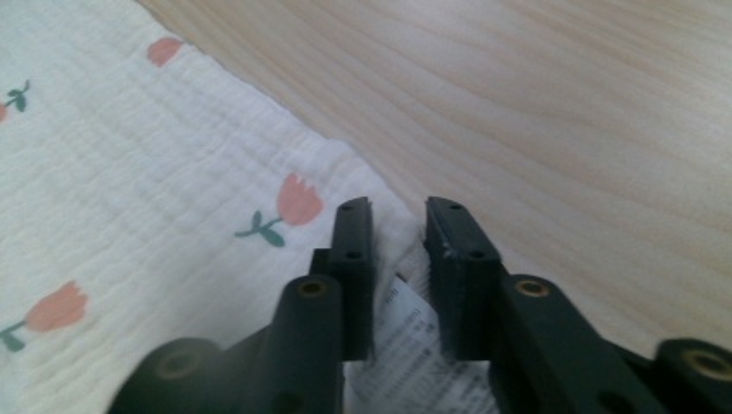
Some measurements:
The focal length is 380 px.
the depth at the small printed label at (406,344)? 8.3 cm
the depth at the spot at (33,38)? 17.1 cm
the depth at the spot at (615,233)? 10.8 cm
the depth at the spot at (634,144)? 12.0 cm
the depth at the spot at (710,242)? 10.4 cm
the depth at the spot at (511,252)? 10.8 cm
How far apart, point to point, are the spot at (665,206) and the small printed label at (406,344)? 8.9 cm
